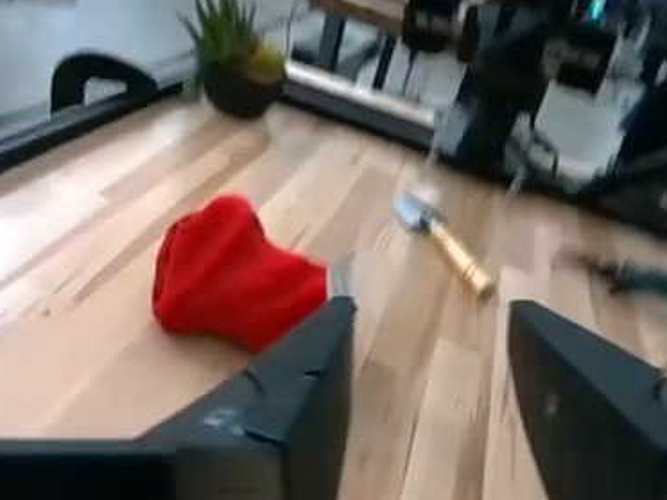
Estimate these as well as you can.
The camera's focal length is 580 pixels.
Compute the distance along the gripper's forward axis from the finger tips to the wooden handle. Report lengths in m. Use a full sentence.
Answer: The remaining forward travel before the fingers are even with the wooden handle is 0.389 m.
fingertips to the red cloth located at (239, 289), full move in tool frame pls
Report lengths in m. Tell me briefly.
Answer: Shift 0.097 m left, 0.097 m down and 0.224 m forward.
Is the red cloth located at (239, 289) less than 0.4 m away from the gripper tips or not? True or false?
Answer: true
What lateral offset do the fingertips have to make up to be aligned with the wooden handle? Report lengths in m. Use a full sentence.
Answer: Measured left/right from the fingertips, the wooden handle sits 0.062 m right.
